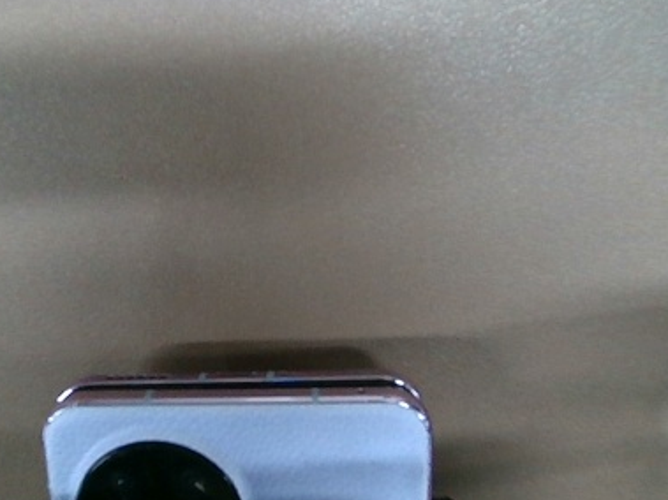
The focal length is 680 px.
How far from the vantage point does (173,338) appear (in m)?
0.151

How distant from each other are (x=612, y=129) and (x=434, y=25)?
0.042 meters

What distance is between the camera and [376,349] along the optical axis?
0.504ft

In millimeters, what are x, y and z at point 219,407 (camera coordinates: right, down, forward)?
(-21, 29, 124)

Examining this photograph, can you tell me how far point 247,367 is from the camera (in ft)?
0.504

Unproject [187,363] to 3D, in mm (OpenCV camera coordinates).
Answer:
(-33, 26, 153)

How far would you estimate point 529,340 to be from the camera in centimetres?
15.4

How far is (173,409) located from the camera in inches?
4.85

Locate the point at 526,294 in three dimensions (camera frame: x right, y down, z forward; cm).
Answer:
(4.2, 1.0, 15.1)

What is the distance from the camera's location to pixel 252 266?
148mm

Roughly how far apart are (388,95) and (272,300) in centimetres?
5.0

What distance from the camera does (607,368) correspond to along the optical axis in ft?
0.513

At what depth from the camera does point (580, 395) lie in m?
0.158

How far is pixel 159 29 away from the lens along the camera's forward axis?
0.442 feet

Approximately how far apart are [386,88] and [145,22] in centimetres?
5.0

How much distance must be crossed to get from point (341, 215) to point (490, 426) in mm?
61
